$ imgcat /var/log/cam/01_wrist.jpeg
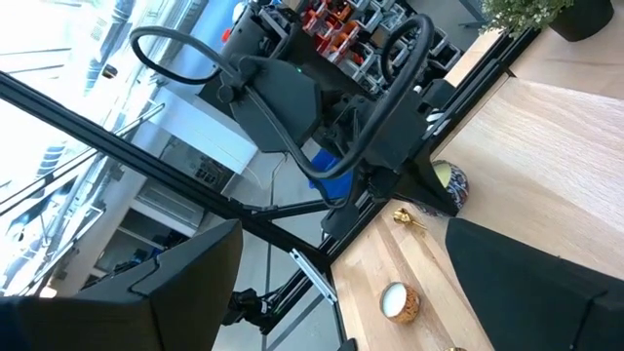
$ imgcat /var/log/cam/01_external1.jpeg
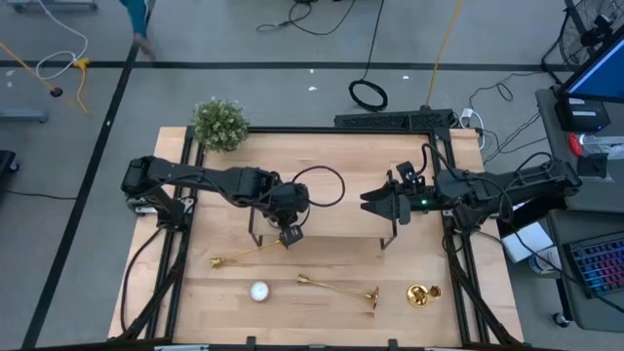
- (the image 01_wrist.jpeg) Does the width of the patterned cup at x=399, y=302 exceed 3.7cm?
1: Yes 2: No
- 1
